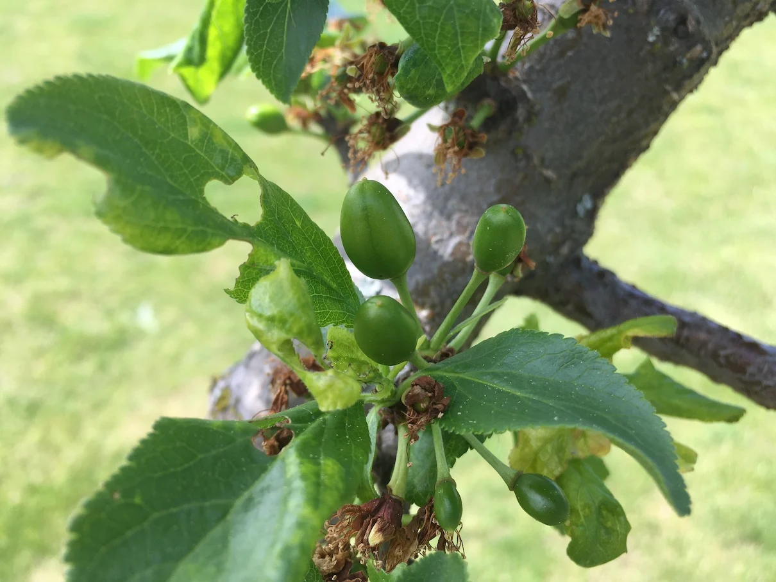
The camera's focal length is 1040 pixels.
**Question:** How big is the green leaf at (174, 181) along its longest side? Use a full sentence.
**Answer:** The length of the green leaf at (174, 181) is about 4.8 centimeters.

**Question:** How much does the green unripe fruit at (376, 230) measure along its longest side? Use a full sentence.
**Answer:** The longest side of the green unripe fruit at (376, 230) is approximately 1.4 centimeters.

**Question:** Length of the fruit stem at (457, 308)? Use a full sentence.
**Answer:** The longest measurement of the fruit stem at (457, 308) is around 1.4 centimeters.

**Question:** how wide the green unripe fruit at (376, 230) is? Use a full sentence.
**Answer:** Measured across, the green unripe fruit at (376, 230) comes to 0.9 centimeters.

